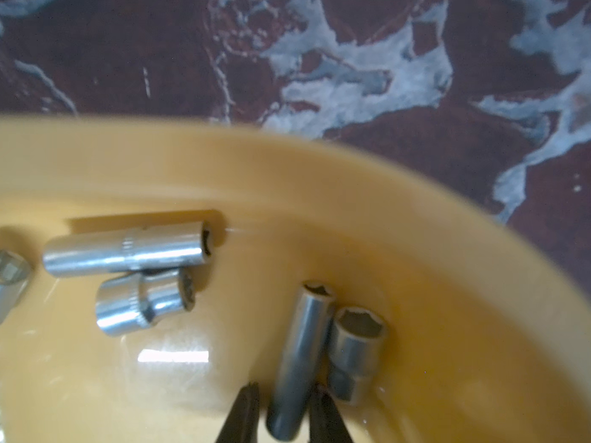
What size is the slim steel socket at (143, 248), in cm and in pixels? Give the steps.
True size: about 5.0 cm
Endpoints: (43, 259), (211, 242)
Apparent size = sqrt((211 - 43)^2 + (259 - 242)^2) = 169 px
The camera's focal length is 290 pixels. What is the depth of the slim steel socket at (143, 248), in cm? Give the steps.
Distance = focal length * true size / apparent size = 290 * 5.0 / 169 = 8.6 cm
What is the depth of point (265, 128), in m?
0.086
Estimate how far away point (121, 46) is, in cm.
8.3
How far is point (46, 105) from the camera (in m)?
0.087
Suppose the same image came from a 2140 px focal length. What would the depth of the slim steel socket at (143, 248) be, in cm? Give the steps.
Distance = focal length * true size / apparent size = 2140 * 5.0 / 169 = 63.3 cm
